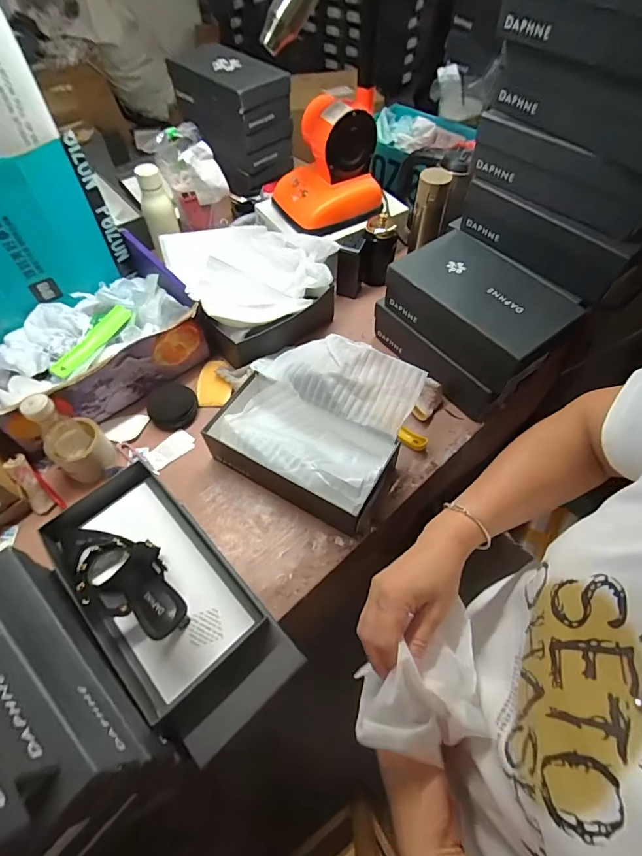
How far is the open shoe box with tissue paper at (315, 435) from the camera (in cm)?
75.7
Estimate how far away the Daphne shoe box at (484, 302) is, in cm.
79.1
